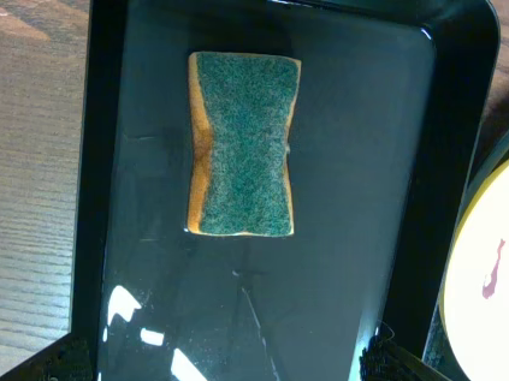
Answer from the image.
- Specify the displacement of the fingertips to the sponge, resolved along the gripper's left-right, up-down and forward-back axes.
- 0.009 m right, 0.021 m up and 0.113 m forward to reach the sponge.
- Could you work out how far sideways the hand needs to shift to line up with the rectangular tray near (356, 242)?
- Approximately 0.079 m right.
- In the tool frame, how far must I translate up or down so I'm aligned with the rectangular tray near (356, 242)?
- The up/down offset of the rectangular tray near (356, 242) from the tool axis, in the end effector's frame, is 0.045 m down.
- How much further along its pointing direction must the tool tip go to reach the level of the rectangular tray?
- I'd say 0.135 m.
